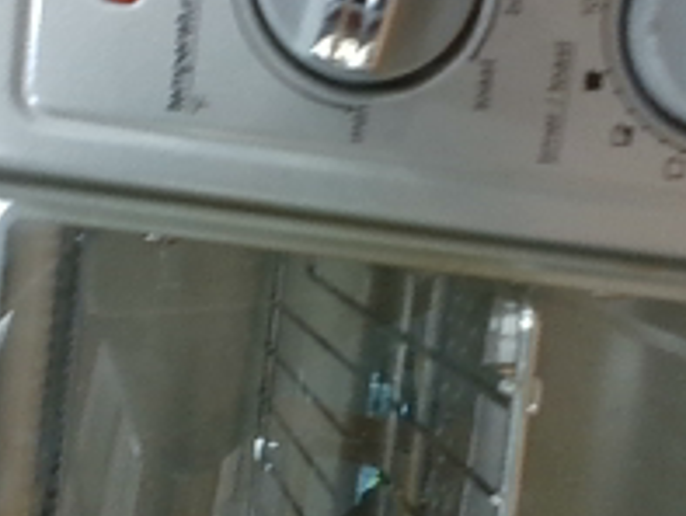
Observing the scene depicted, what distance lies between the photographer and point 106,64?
16.9cm

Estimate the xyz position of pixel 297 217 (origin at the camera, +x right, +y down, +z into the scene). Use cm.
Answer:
(-0.8, -0.7, 17.6)

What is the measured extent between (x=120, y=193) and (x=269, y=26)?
37mm

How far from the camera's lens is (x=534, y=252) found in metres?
0.179

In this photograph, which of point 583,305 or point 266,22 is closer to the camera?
point 266,22

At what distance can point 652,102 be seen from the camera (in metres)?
0.176

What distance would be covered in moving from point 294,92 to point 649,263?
0.067 meters

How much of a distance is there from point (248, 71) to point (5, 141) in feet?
0.134

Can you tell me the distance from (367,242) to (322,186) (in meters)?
0.012

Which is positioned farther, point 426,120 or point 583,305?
point 583,305

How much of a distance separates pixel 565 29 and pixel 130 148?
7.3 cm

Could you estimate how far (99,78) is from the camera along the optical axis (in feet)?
0.555

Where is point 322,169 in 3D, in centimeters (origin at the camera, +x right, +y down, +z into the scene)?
(-0.3, -1.4, 17.2)

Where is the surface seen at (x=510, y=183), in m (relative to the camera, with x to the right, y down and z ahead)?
(0.027, -0.012, 0.175)

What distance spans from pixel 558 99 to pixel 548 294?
0.045 m

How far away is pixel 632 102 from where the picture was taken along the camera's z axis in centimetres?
17.5

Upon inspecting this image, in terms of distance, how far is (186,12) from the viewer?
168 mm

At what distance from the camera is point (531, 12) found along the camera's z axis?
17.1 centimetres

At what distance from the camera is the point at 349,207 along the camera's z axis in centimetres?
17.3

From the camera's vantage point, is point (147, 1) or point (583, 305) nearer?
point (147, 1)

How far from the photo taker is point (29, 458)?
0.197 m
